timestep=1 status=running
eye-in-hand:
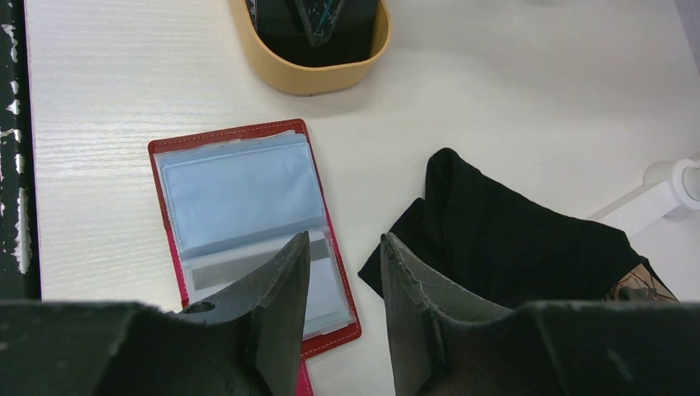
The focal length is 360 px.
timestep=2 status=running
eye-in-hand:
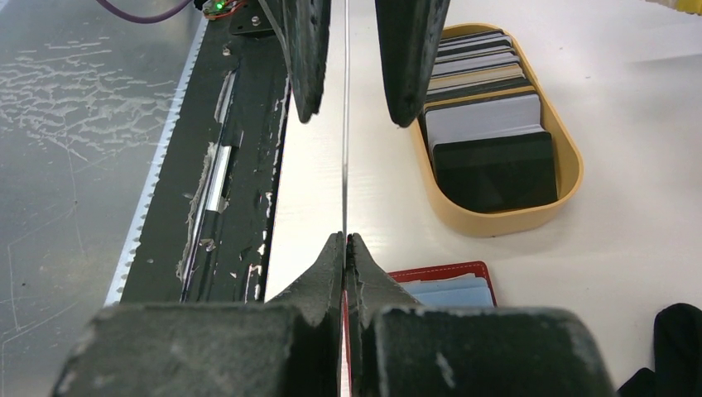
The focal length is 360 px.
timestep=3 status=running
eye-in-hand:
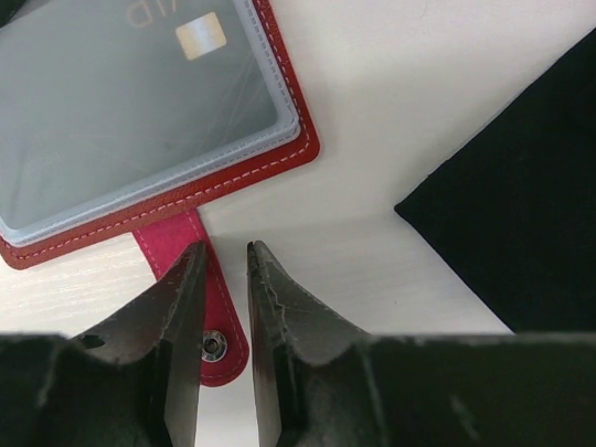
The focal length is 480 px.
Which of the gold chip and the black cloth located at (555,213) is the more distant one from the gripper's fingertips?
the black cloth

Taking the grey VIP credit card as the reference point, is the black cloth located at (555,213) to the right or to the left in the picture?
right

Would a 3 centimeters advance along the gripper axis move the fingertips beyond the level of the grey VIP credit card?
yes

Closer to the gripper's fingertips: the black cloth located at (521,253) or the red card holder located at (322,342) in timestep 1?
the red card holder

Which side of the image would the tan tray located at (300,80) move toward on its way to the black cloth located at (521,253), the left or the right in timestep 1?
right

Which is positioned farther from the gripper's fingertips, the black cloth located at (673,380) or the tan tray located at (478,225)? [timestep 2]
the black cloth

